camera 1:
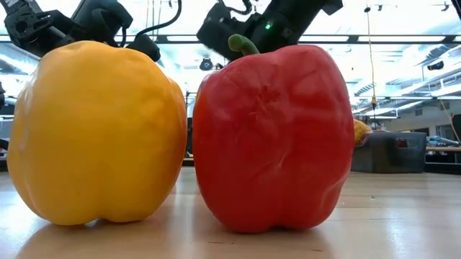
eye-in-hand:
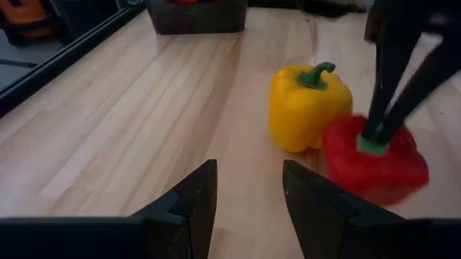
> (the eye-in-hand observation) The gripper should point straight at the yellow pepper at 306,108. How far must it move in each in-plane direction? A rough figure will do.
5 cm to the right / 1 cm up
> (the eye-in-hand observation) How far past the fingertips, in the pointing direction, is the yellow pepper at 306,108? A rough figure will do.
around 9 cm
